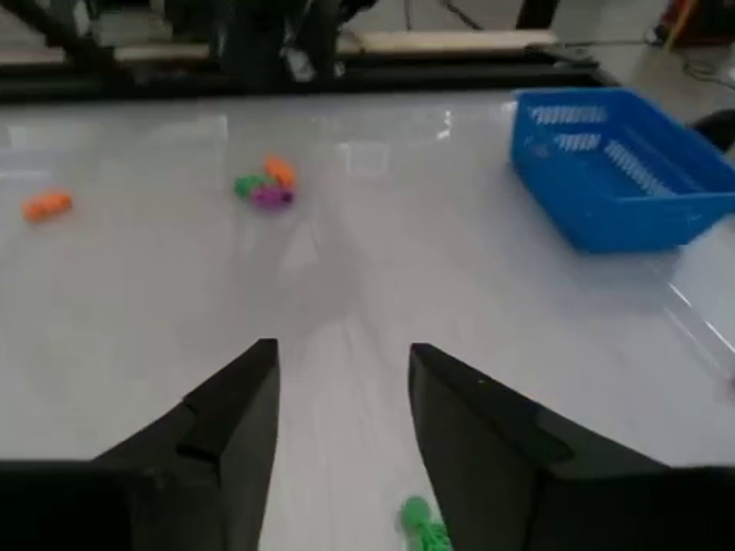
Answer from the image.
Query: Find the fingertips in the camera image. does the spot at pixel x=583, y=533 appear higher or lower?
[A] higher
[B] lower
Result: B
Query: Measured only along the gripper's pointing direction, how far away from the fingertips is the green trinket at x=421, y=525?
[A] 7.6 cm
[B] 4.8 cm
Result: A
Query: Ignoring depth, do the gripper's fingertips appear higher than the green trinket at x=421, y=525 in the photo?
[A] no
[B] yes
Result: B
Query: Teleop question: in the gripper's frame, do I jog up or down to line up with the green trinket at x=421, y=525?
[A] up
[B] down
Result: B
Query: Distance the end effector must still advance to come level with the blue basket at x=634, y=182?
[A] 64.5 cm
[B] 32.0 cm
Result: B
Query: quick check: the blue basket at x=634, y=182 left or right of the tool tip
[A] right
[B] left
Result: A
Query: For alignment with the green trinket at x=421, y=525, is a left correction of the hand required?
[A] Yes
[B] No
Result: B
